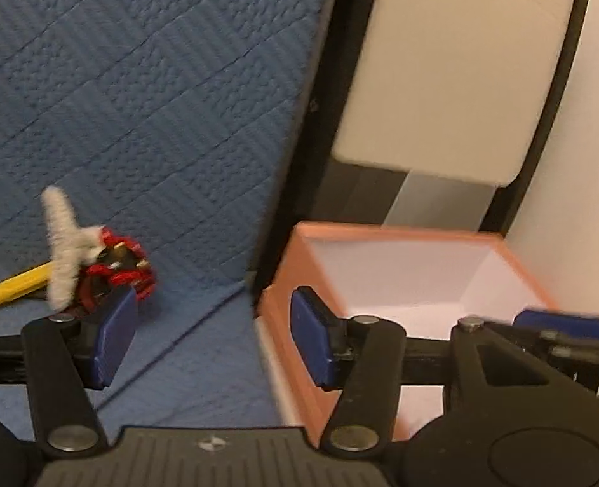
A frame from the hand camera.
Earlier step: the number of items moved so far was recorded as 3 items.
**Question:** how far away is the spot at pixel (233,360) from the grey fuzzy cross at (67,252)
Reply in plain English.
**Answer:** 19.1 cm or so.

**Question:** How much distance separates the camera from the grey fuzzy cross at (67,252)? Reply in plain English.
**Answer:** Roughly 41.2 cm from the viewpoint.

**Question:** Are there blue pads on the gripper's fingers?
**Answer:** Yes, the gripper's fingers have blue pads.

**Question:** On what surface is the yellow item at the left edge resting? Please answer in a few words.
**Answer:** A blue quilted fabric

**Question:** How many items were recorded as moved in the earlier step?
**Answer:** The earlier step recorded that 3 items had been moved.

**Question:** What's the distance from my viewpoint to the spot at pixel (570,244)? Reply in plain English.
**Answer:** I'd say 63.4 cm.

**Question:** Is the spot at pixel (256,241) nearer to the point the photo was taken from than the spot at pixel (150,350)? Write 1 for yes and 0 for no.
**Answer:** 0

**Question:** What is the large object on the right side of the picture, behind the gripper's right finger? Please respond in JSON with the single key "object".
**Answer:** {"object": "open box"}

